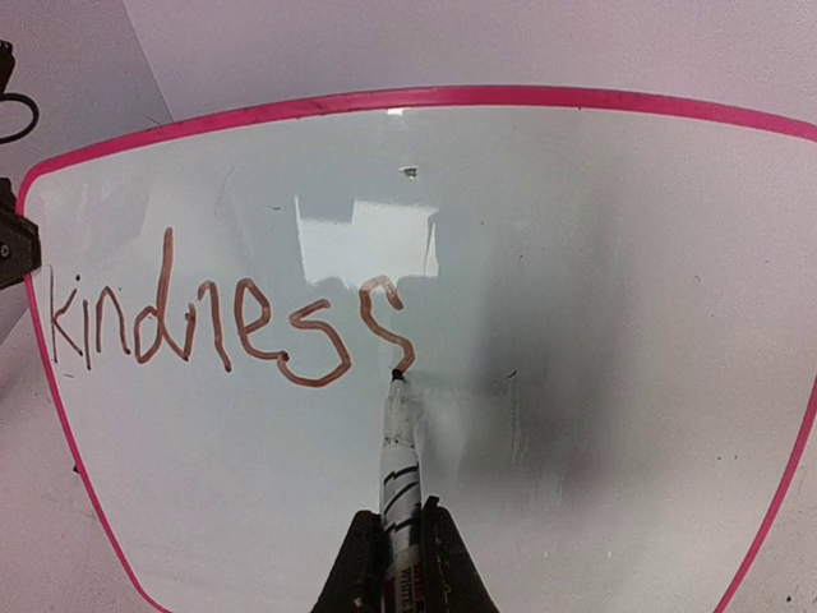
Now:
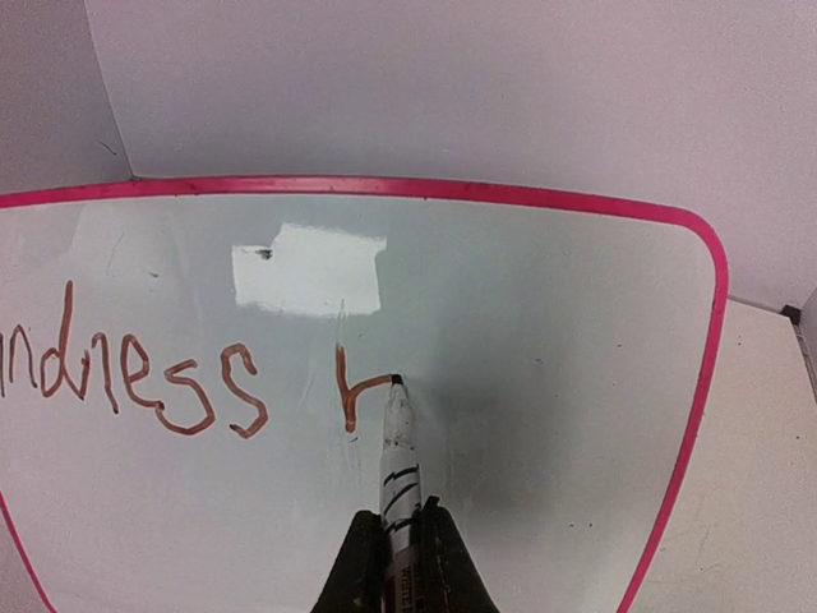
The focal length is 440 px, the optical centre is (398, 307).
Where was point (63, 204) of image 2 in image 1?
[157, 146]
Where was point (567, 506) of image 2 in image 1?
[718, 437]
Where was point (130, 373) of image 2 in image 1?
[247, 323]
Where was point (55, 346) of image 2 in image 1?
[152, 304]
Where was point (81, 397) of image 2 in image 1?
[184, 358]
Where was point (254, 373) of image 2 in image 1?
[400, 308]
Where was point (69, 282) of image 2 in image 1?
[168, 230]
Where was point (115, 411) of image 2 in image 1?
[227, 369]
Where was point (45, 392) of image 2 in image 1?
[140, 358]
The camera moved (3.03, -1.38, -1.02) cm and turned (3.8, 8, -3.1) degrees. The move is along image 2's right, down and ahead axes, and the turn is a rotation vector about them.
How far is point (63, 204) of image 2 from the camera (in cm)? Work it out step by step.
Same point in image 1: (157, 146)
Lens distortion: too large to triangulate
Depth ≈ 13.6 cm
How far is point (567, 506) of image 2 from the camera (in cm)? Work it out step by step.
Same point in image 1: (718, 437)
Lens distortion: too large to triangulate
Depth ≈ 14.5 cm
